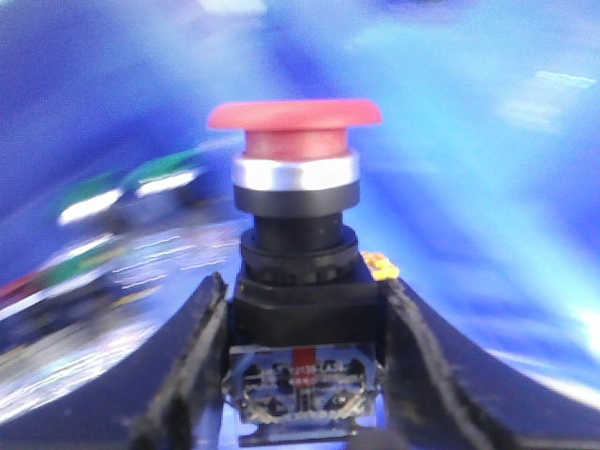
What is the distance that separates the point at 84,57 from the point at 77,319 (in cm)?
15.5

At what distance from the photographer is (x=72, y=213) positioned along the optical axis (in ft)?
1.01

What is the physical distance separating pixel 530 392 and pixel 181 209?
0.27 m

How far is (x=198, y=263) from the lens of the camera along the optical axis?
11.86 inches

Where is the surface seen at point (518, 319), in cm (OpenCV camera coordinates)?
(10.4, 5.5, 22.2)

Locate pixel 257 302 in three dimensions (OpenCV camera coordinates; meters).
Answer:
(-0.010, 0.022, 0.101)

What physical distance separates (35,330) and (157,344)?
242mm

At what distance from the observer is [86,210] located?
1.011 feet

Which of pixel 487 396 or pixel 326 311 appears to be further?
pixel 326 311

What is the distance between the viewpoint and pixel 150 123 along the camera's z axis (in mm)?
310

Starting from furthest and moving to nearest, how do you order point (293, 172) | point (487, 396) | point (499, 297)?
point (499, 297) → point (293, 172) → point (487, 396)

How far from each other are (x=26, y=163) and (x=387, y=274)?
25.5 cm

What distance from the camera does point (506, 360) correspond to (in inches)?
8.91

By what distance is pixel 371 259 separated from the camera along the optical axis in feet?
0.41

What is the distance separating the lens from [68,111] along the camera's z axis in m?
0.28

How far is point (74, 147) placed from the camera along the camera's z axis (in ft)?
0.98

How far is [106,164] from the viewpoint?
0.32m

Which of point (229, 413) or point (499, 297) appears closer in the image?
point (229, 413)

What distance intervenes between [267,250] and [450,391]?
1.91 inches

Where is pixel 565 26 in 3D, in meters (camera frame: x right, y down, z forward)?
(0.245, -0.164, 0.429)

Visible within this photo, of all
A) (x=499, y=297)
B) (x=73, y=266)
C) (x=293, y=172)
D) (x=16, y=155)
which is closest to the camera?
(x=293, y=172)

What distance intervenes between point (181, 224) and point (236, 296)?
0.21 meters

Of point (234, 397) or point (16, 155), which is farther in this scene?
point (16, 155)
